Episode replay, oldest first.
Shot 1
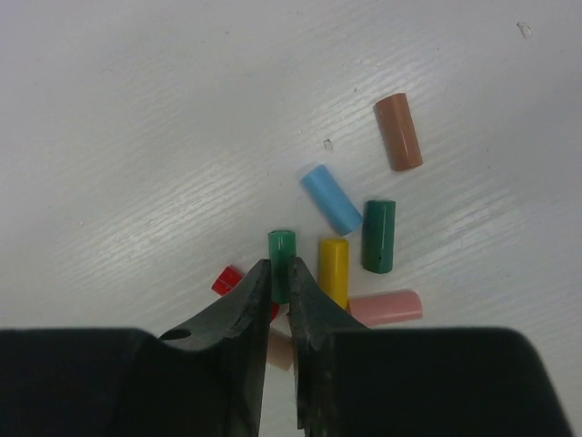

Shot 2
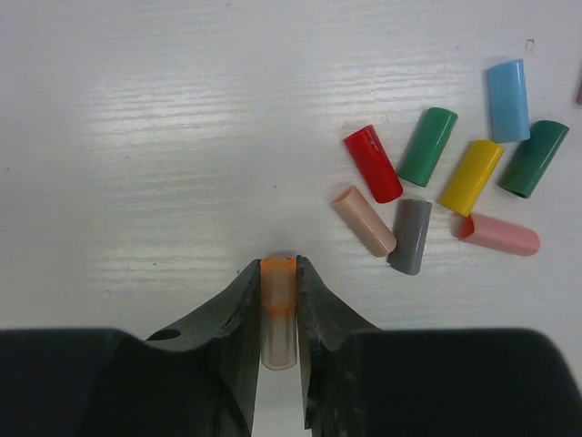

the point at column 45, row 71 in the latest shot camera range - 14 cm
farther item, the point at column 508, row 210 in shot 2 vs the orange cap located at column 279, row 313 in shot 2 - the point at column 508, row 210 in shot 2
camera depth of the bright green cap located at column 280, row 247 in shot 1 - 15 cm
